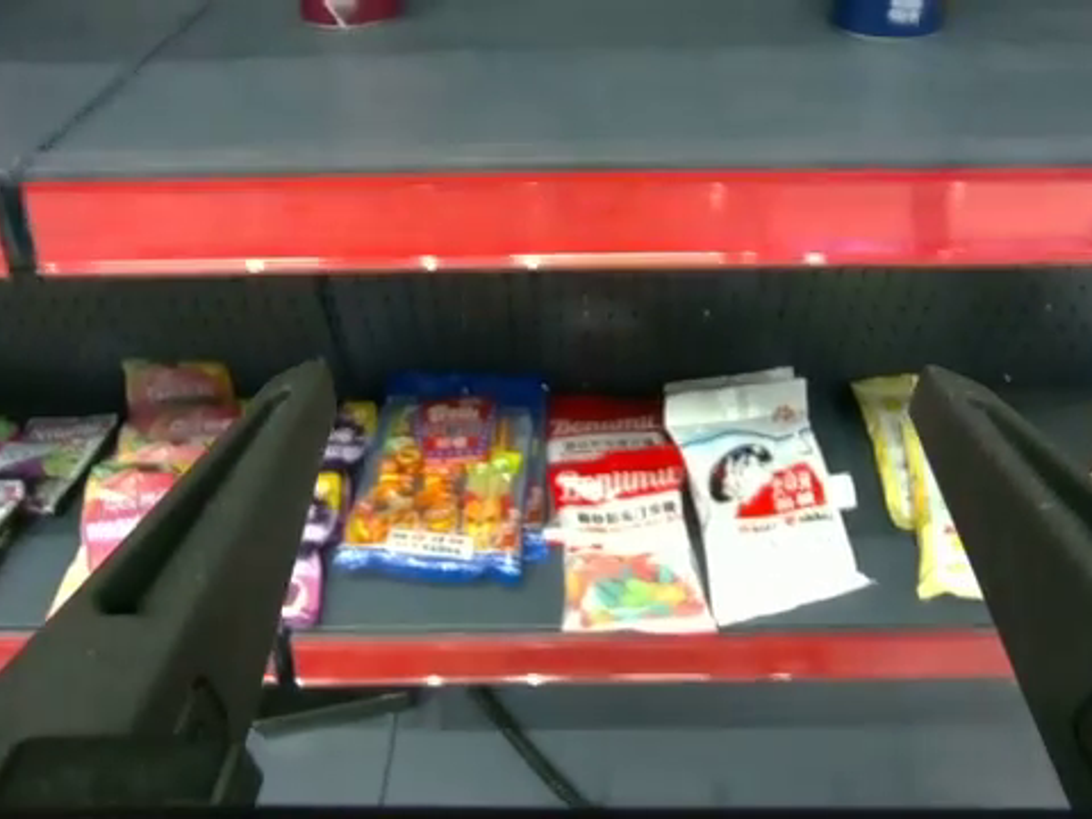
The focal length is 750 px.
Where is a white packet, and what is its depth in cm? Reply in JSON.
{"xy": [763, 487], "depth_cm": 66.4}
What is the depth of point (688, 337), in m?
0.764
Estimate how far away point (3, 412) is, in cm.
82.9
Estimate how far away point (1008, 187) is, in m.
0.311
